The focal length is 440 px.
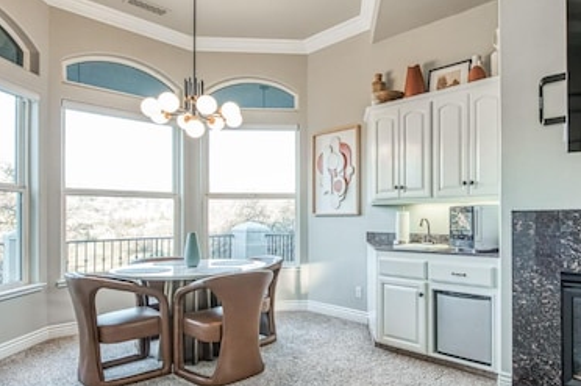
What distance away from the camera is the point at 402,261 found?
11.5ft

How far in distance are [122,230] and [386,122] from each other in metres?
2.97

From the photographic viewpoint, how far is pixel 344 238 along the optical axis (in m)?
4.91

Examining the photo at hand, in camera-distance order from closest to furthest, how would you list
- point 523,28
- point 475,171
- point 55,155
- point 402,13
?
point 523,28 → point 475,171 → point 402,13 → point 55,155

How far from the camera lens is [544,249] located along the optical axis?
2.42 metres

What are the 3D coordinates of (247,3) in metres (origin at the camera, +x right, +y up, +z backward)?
(-0.37, 1.81, -4.46)

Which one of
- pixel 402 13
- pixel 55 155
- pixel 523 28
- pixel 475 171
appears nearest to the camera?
pixel 523 28

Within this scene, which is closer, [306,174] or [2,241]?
[2,241]

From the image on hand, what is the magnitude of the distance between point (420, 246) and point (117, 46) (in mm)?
3680

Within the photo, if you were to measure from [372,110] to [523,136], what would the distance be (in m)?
1.77

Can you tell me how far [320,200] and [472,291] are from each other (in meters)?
2.44

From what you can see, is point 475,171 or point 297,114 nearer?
point 475,171

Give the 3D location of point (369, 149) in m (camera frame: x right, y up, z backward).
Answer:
(0.77, 0.42, -4.18)

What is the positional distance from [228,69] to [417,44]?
7.48ft

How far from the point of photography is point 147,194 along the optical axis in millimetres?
5126

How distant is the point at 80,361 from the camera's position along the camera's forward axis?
130 inches

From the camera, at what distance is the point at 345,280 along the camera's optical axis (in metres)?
4.86

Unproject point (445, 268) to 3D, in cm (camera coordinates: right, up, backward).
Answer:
(117, -56, -318)

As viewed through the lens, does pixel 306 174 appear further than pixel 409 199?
Yes

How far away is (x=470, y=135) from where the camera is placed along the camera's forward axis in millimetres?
3267

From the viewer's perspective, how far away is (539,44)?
97.8 inches

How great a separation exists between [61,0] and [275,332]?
364 centimetres

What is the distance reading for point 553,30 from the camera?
242 cm
